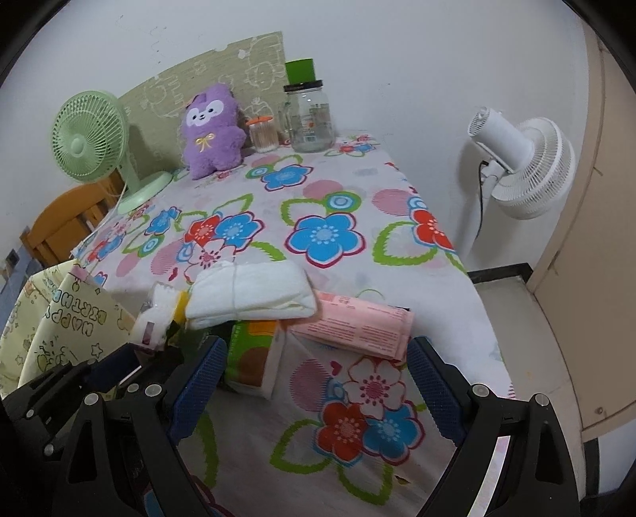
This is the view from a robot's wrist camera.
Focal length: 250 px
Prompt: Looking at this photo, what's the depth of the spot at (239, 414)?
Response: ~138 millimeters

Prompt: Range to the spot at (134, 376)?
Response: ~94 millimeters

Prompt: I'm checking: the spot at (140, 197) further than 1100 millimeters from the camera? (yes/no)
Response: No

